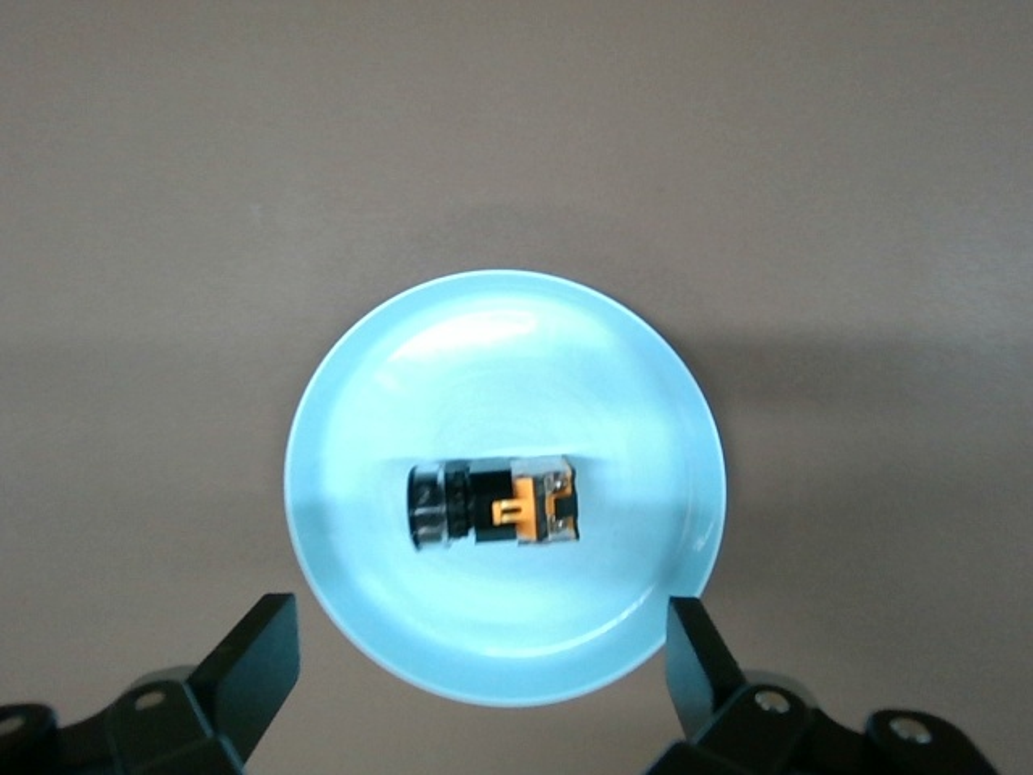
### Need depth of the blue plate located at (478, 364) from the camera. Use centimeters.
around 26.8 cm

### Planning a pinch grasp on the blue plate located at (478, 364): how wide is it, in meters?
around 0.184 m

